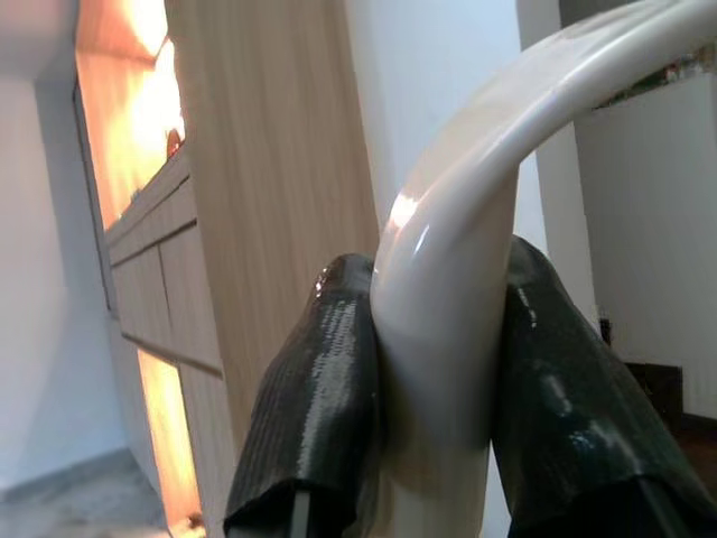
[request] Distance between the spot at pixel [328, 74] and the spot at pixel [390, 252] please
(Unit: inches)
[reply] Somewhere around 41.8 inches.
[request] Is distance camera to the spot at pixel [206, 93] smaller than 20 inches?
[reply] no
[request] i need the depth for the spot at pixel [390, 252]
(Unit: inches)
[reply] Around 2.6 inches.
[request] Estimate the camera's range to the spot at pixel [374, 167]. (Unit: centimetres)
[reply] 107.8 centimetres.
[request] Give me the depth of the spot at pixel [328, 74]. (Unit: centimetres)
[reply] 103.4 centimetres from the camera.
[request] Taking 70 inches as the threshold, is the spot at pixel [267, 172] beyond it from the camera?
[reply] no
